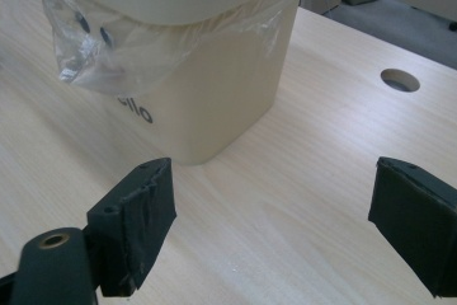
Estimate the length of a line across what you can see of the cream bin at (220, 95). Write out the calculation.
Real size: about 17.8 cm
Edges: (61, 82), (278, 82)
Size in pixels = 278 - 61 = 217 px
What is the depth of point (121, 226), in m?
0.06
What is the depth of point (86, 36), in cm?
18.2
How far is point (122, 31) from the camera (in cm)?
15.3
